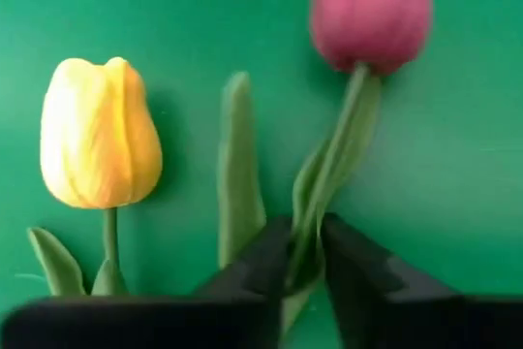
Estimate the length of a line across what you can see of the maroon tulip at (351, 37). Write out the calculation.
Physical size ≈ 3.1 cm
Edges: (312, 37), (426, 37)
Size in the image = 426 - 312 = 114 px
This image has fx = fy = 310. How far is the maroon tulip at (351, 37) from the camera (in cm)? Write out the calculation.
Depth = focal length × physical size / size in the image = 310 × 3.1 / 114 = 8.4 cm
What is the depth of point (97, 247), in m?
0.117
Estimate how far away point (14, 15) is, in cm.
12.8
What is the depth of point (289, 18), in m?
0.111
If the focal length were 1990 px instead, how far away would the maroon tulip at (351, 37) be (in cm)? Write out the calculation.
Depth = focal length × physical size / size in the image = 1990 × 3.1 / 114 = 54.1 cm
